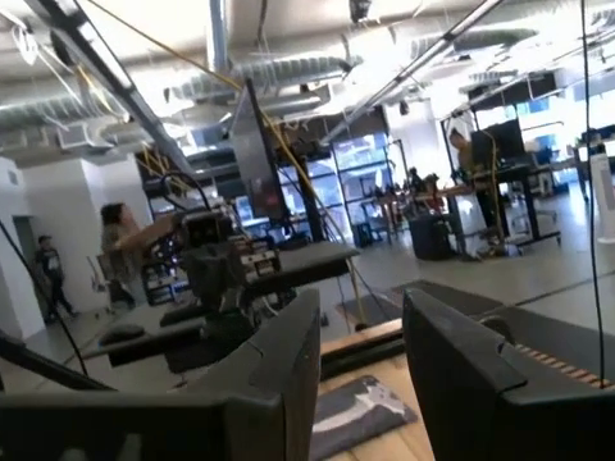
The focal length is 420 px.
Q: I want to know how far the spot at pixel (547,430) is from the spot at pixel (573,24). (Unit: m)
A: ~6.22 metres
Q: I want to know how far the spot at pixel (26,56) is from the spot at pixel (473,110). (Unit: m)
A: ~4.72 metres
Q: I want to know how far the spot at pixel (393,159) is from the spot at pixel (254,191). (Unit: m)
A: ~4.30 metres
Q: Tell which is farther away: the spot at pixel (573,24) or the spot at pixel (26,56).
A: the spot at pixel (573,24)
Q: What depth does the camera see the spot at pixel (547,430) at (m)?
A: ~0.05 metres
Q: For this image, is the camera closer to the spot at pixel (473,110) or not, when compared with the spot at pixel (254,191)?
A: nope
